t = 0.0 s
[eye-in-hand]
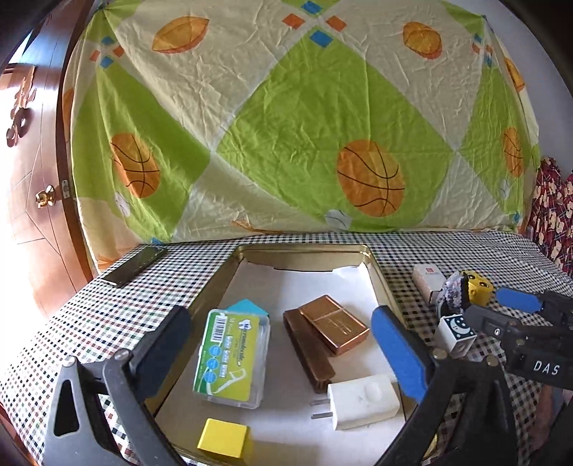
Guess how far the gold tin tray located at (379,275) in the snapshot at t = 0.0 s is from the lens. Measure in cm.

23.2

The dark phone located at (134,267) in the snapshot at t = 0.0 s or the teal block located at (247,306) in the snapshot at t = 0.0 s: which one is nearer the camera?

teal block

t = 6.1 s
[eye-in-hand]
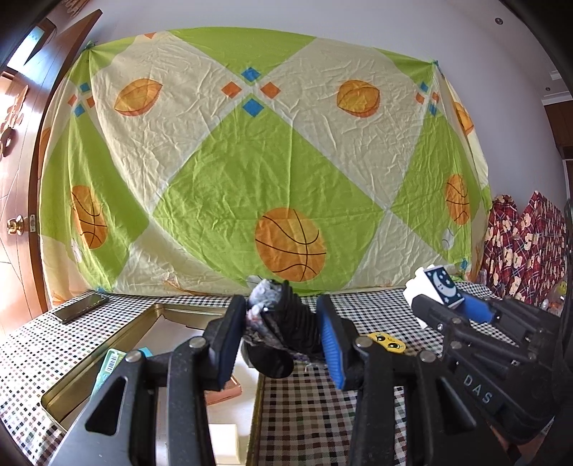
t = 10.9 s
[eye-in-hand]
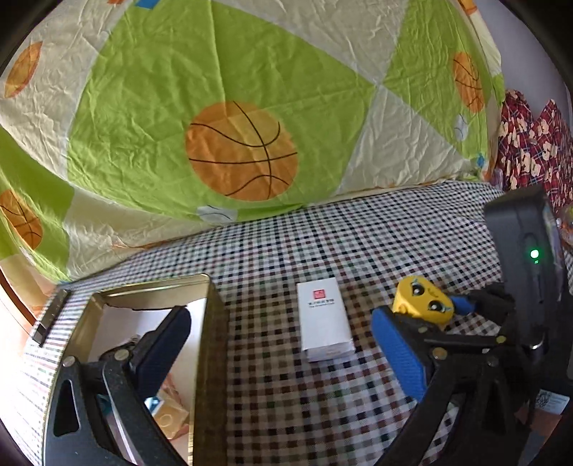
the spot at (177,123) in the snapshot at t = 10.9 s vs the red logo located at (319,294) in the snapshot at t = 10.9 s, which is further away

spot at (177,123) in the snapshot at t = 10.9 s

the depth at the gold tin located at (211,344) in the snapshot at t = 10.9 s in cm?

15.8

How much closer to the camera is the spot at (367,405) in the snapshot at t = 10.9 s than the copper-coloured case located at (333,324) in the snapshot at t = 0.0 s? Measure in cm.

7.7

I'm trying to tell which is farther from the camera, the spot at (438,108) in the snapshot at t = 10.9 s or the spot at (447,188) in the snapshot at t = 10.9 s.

spot at (447,188) in the snapshot at t = 10.9 s

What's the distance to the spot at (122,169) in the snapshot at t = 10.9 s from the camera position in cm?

25.0

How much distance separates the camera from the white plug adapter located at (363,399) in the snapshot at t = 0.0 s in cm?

11.6

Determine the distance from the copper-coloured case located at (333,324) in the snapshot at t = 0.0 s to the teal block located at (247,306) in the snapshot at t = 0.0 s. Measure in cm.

8.8

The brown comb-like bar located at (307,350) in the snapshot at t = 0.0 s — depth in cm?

16.9

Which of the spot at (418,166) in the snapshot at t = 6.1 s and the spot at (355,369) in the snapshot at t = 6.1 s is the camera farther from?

spot at (418,166) in the snapshot at t = 6.1 s

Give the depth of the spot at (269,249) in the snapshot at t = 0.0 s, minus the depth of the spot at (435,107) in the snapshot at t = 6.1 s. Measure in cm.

-13.2

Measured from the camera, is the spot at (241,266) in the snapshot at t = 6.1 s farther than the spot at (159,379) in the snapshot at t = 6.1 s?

yes

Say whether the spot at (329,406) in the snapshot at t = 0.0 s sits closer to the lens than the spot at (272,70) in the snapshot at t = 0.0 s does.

yes

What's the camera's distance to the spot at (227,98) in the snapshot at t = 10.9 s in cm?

23.5

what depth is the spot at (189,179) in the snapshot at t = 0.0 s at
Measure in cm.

41.8

